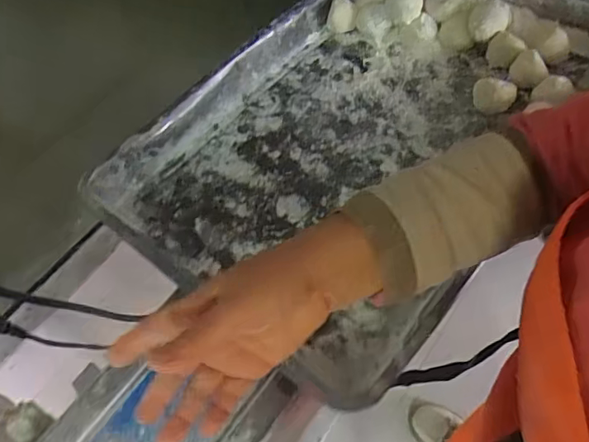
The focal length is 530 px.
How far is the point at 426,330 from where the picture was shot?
1.477 feet

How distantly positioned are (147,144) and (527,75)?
0.48 meters

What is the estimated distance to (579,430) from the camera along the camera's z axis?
0.766ft

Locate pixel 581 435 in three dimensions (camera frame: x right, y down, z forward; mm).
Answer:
(124, 93, 232)

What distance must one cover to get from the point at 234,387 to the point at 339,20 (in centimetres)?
58.5

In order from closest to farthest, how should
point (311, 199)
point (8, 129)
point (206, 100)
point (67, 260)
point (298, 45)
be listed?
point (311, 199), point (206, 100), point (298, 45), point (67, 260), point (8, 129)

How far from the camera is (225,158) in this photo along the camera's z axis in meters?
0.65

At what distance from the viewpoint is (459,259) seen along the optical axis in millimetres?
356

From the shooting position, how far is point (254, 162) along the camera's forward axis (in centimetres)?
64.6

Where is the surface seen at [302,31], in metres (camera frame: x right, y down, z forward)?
(0.012, -0.270, 0.750)

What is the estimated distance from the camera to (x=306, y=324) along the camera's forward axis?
13.09 inches

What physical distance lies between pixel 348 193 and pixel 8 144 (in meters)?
1.42

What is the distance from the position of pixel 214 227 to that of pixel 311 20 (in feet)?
1.16

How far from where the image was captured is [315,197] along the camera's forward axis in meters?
0.61

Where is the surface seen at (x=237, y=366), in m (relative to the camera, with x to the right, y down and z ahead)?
(-0.036, 0.092, 0.340)

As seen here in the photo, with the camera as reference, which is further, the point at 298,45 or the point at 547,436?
the point at 298,45

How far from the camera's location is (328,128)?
0.67 m

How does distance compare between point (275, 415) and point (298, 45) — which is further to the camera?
point (298, 45)

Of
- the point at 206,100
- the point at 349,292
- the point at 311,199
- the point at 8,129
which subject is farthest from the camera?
the point at 8,129

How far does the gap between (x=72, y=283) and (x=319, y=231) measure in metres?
0.92

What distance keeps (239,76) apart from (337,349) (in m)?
0.38

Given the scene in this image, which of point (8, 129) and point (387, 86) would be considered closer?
point (387, 86)

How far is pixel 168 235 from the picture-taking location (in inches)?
23.19
